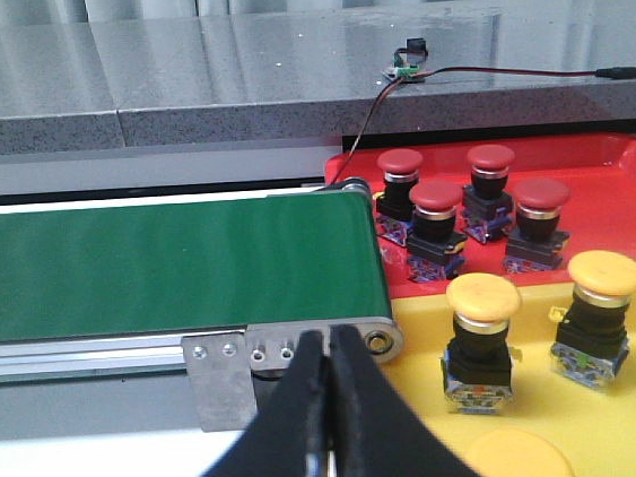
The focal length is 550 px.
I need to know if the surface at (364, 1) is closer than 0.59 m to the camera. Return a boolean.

False

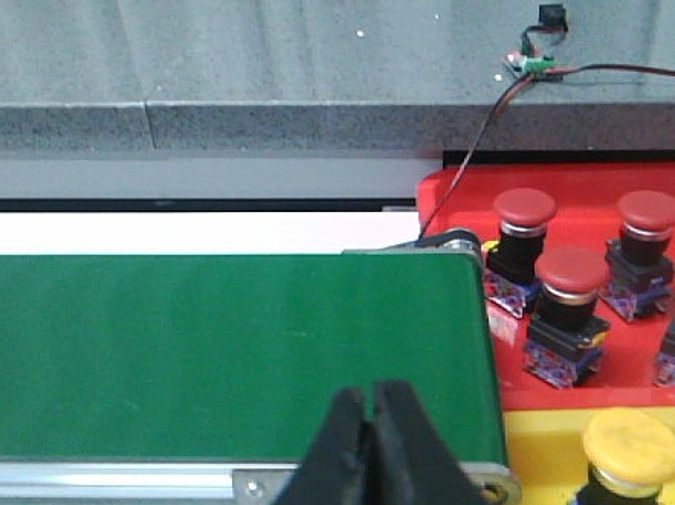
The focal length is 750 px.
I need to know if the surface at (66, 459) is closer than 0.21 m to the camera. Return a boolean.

False

